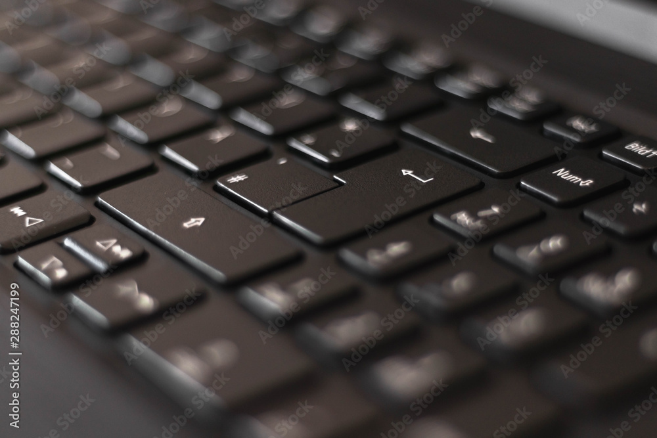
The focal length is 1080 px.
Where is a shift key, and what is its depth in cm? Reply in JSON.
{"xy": [198, 227], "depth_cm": 17.1}
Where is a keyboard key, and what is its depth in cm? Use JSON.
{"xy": [376, 196], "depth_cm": 17.8}
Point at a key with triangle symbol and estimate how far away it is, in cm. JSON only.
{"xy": [103, 247], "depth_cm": 16.4}
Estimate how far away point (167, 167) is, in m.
0.195
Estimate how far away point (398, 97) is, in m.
0.216
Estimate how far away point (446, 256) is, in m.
0.161
